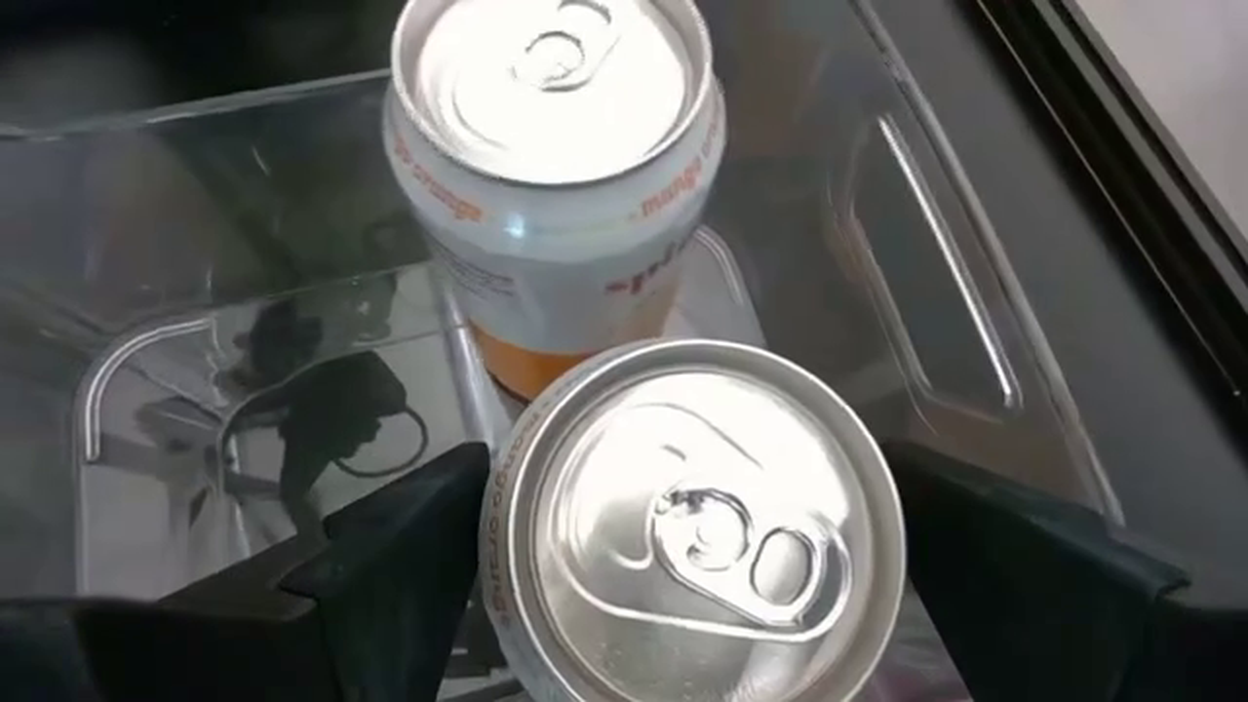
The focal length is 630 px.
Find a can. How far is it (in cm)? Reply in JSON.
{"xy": [695, 545], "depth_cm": 8.3}
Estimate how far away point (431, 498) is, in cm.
8.1
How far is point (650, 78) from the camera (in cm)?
9.3
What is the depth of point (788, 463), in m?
0.089
